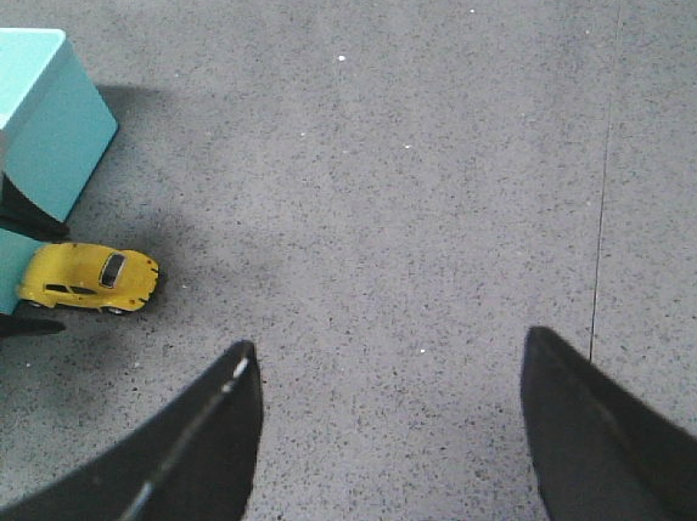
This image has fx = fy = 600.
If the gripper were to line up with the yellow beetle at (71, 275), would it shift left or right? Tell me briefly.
I'm going with left.
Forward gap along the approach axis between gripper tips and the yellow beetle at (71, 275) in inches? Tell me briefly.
Looks like 11.4 in.
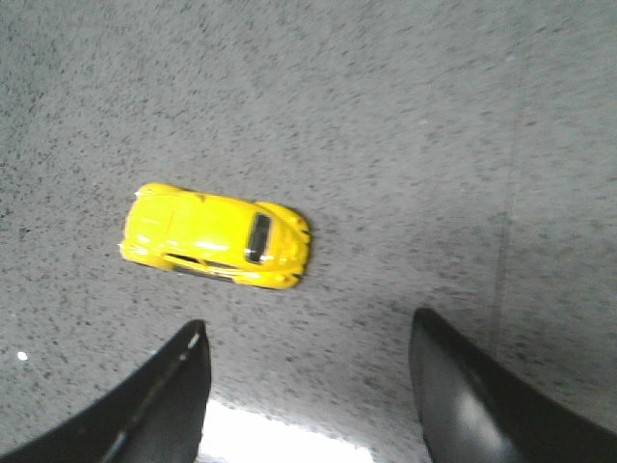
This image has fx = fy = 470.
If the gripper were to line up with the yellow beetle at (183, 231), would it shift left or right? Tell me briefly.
I'm going with left.
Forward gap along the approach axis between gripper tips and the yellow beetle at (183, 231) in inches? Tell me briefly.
Looks like 5.2 in.
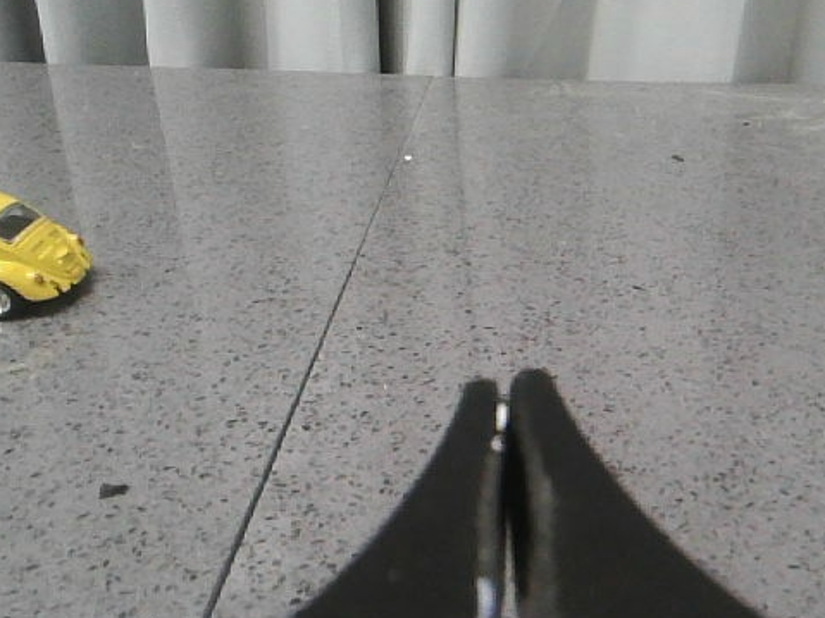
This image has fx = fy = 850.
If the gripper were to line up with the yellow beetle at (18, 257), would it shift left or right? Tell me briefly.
I'm going with left.
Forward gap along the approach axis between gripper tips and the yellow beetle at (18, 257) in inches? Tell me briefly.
Looks like 7.7 in.
